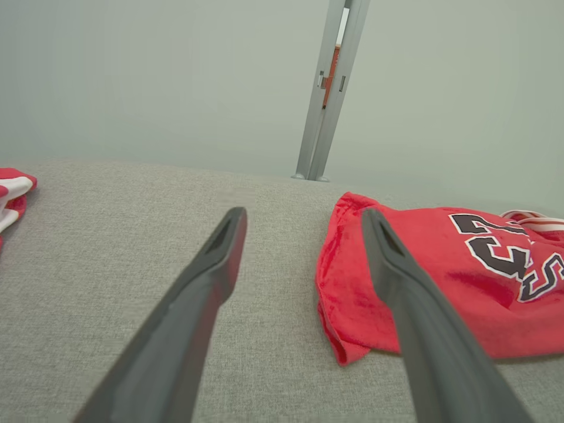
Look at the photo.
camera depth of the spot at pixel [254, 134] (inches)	27.4
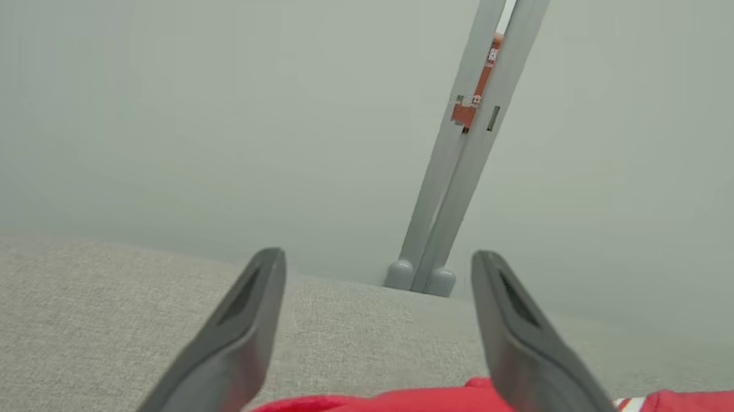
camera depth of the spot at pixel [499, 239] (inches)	28.3
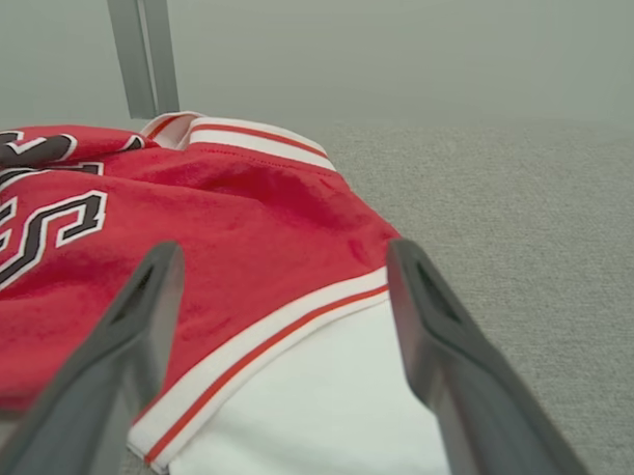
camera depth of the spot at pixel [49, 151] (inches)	8.8
